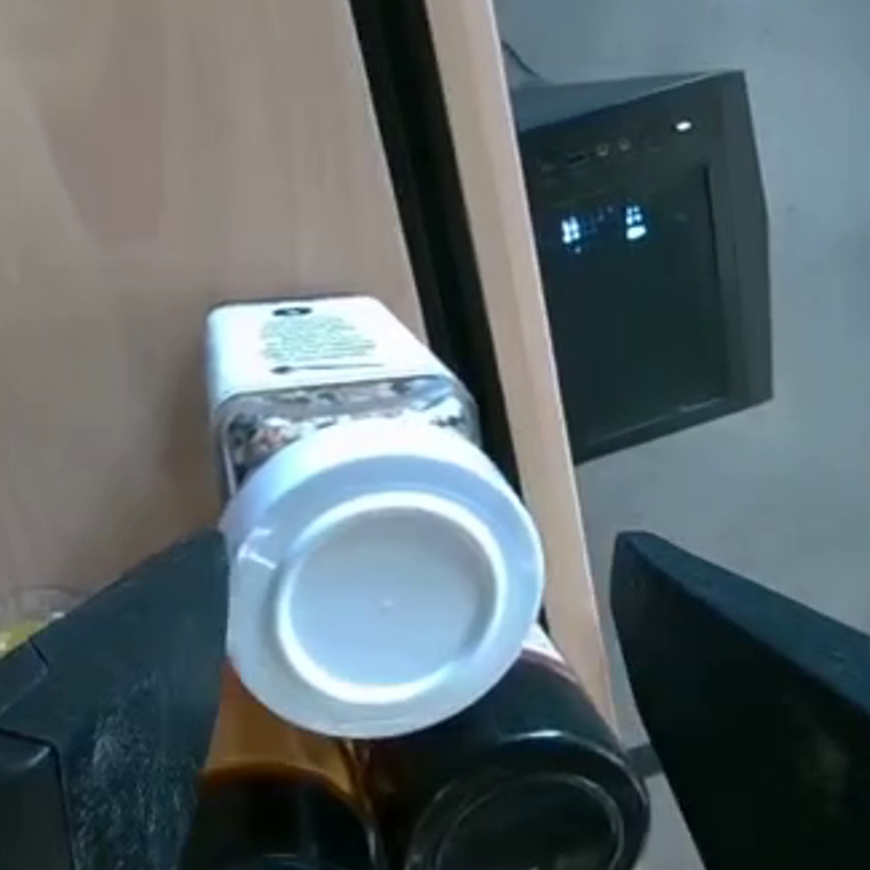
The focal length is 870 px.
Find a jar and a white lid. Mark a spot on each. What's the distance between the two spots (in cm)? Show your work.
Jar: pixel (507, 793), depth ≈ 13.2 cm
White lid: pixel (389, 574), depth ≈ 11.2 cm
Gap in the image plane ≈ 4.2 cm
Depth gap = 13.2 - 11.2 = 2.0 cm
Distance = sqrt(gap in the image plane^2 + depth gap^2) = sqrt(4.2^2 + 2.0^2) = 4.7 cm
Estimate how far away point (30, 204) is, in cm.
18.9
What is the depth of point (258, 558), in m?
0.109
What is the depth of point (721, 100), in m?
0.546
